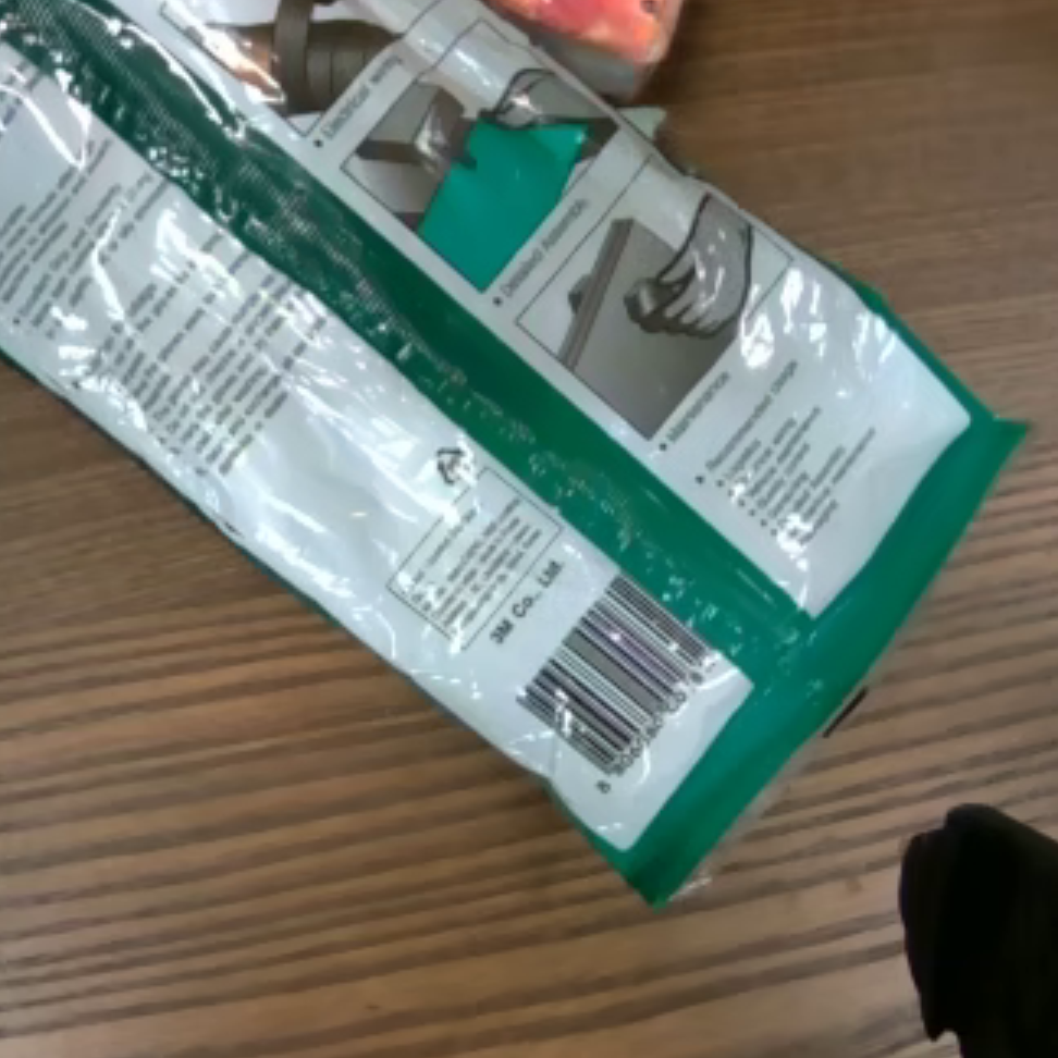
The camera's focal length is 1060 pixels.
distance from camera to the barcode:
23 centimetres
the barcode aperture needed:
3 centimetres
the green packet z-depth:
22 centimetres
